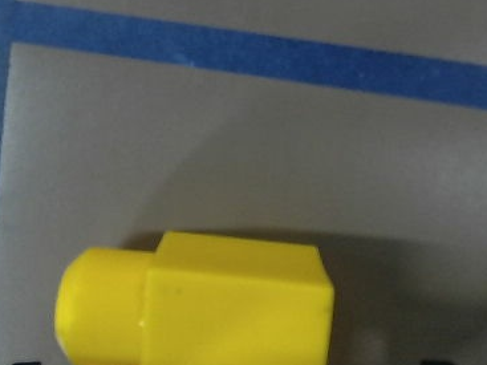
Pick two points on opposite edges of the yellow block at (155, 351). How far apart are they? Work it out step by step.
Real size: about 5.7 cm
Edges: (61, 348), (326, 358)
Apparent size = sqrt((326 - 61)^2 + (358 - 348)^2) = 265 px
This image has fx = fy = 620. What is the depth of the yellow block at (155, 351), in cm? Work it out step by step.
Distance from the camera = focal length * real size / apparent size = 620 * 5.7 / 265 = 13.3 cm
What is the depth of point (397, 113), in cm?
14.6
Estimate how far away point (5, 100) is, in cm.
15.3
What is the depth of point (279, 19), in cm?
14.5
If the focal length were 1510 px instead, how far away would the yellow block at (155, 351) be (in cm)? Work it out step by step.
Distance from the camera = focal length * real size / apparent size = 1510 * 5.7 / 265 = 32.5 cm
